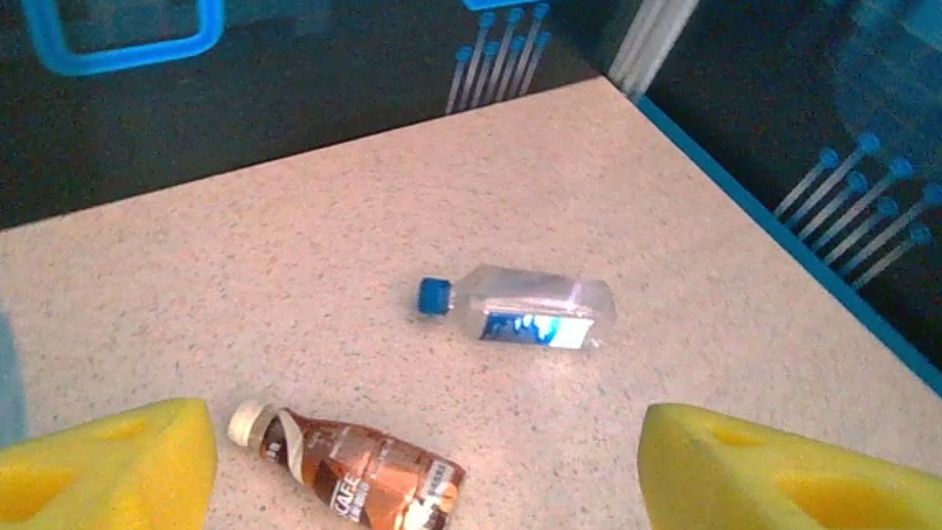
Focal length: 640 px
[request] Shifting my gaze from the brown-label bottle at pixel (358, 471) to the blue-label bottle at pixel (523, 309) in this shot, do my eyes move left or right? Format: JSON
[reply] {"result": "right"}
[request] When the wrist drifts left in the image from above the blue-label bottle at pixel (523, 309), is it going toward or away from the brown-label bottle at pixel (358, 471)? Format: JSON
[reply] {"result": "toward"}
